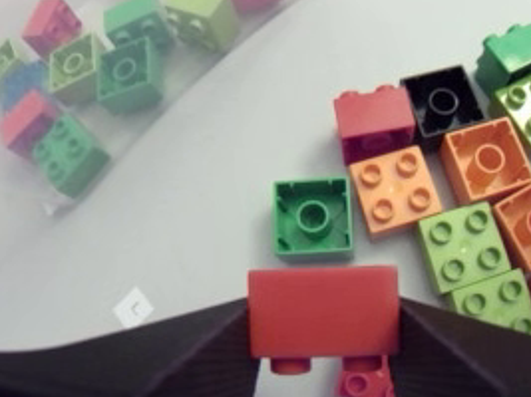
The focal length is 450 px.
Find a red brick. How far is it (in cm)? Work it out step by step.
Position in the image: (325, 310)
Edges: (321, 266), (324, 356)
Apparent size = sqrt((324 - 321)^2 + (356 - 266)^2) = 90 px
Physical size: about 2.0 cm
Distance = focal length * physical size / apparent size = 450 * 2.0 / 90 = 10.0 cm
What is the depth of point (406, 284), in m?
0.191
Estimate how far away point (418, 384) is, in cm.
7.6
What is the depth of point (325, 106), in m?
0.223
